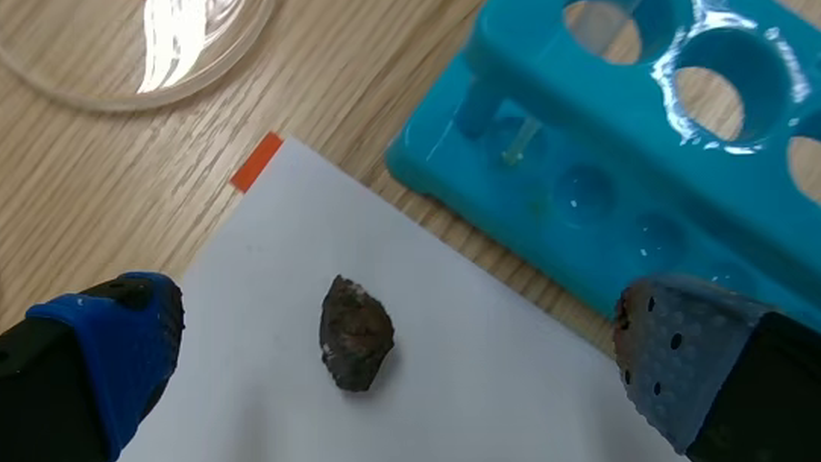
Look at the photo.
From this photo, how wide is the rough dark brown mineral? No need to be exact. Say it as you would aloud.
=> Eighteen millimetres.
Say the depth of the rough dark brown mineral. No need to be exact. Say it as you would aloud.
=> One hundred forty-one millimetres.
